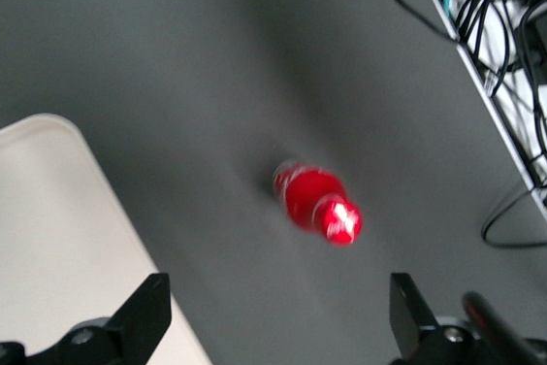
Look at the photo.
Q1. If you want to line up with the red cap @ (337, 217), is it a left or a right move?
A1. right

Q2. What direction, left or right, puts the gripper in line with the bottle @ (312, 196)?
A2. right

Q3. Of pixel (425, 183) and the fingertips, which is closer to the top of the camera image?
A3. pixel (425, 183)

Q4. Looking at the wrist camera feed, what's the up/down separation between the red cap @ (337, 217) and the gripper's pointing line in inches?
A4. up 0.2

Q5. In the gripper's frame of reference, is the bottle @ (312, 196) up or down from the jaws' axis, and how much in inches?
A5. up 0.3

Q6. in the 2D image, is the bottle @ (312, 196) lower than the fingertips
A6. no

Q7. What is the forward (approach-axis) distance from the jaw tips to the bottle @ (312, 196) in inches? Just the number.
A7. 4.2

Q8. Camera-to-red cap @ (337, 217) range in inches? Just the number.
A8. 8.7

